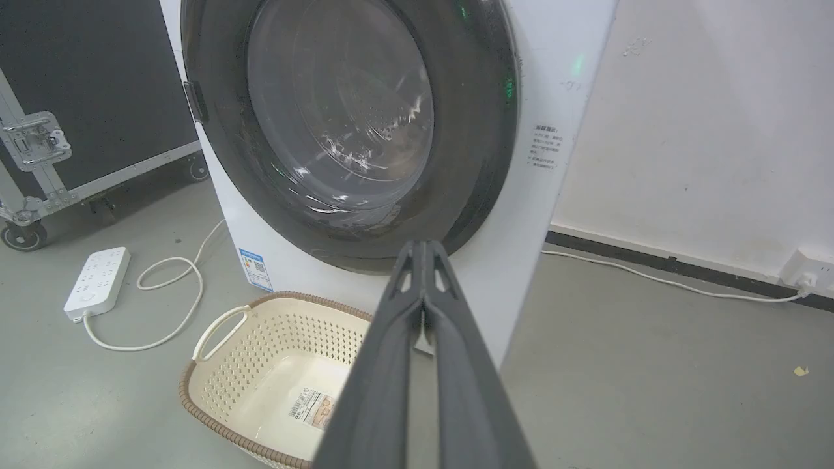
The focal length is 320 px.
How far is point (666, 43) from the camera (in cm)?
65.7
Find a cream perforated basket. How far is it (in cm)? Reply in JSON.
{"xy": [215, 365], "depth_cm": 51.0}
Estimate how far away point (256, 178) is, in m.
0.53
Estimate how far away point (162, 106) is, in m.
1.04
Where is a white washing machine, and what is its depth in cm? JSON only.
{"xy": [521, 227], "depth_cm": 41.1}
